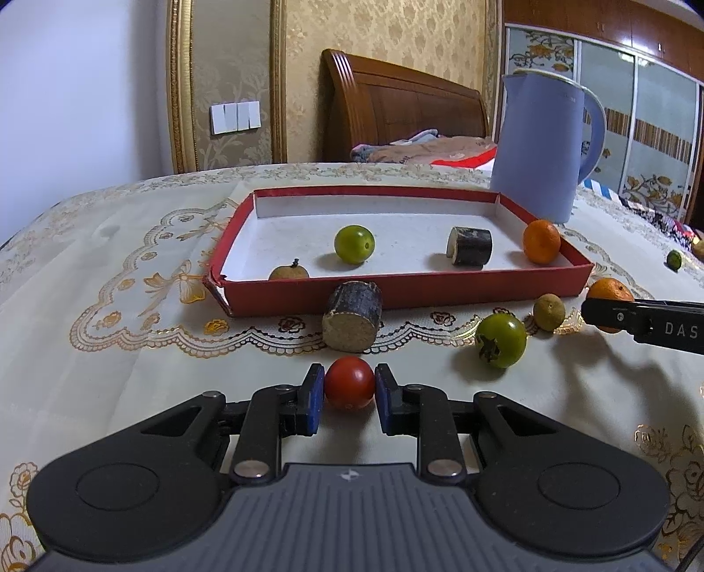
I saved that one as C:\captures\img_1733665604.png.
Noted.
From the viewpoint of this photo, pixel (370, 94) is 47.8 inches away.
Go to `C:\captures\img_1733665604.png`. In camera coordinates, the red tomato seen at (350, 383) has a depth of 5.5 inches.
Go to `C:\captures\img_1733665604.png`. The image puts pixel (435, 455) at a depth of 2.6 inches.
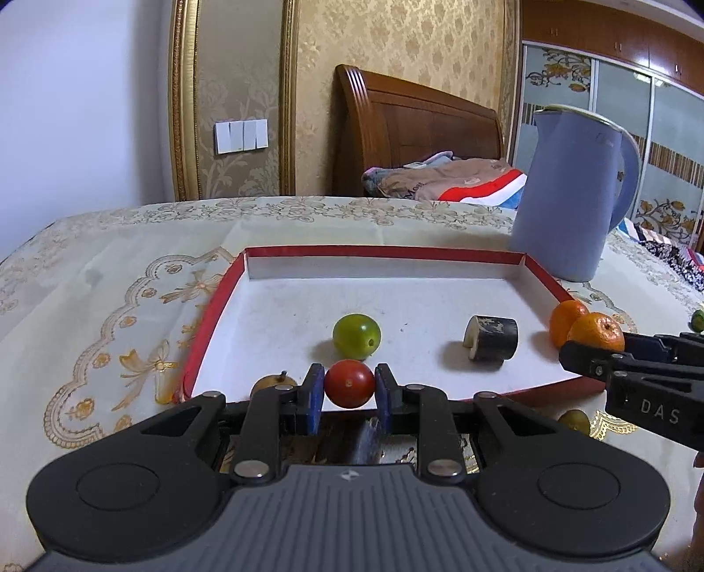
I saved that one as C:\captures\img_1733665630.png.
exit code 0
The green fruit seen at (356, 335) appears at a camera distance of 9.0 inches.
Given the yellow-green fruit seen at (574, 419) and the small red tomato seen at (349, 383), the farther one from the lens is the yellow-green fruit.
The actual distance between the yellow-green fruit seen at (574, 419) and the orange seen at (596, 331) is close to 2.4 inches.
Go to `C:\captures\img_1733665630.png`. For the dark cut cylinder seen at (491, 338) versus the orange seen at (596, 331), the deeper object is the dark cut cylinder.
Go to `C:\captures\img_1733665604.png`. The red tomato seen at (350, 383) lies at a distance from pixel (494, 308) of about 6.1 inches.
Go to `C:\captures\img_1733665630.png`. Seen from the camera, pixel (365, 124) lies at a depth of 43.7 inches.
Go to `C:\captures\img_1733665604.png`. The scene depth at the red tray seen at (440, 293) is 9.1 inches.
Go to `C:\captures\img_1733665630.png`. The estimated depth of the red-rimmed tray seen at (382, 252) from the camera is 13.2 inches.
